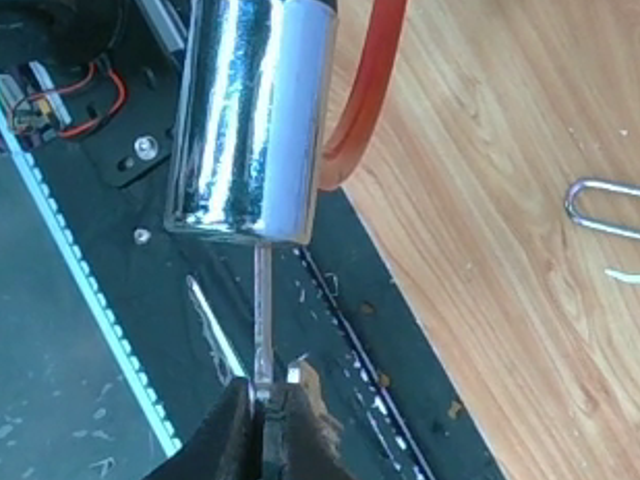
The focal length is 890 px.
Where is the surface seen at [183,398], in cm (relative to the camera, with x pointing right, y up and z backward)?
(-7.9, -9.2, -51.2)

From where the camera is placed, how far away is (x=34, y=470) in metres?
0.538

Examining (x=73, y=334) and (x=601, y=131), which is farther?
(x=73, y=334)

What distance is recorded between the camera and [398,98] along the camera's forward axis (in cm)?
48.7

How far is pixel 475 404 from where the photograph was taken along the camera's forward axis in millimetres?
471

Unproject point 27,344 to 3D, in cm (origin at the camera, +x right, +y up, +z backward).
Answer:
(-17.9, -6.5, -54.0)

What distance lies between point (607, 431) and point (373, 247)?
158 mm

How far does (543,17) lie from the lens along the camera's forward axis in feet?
1.531

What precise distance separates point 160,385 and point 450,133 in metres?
0.219

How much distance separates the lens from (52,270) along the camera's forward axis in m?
0.537

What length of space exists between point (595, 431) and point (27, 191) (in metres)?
0.355

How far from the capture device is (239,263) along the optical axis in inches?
19.95

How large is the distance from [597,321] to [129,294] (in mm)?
262

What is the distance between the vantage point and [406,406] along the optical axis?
50.2 centimetres

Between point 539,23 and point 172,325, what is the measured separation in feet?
0.853

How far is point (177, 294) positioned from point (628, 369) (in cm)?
25.0

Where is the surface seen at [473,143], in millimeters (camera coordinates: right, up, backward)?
(81, 50, -475)

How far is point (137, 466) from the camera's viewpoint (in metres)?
0.519

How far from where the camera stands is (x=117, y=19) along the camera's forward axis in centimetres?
50.8
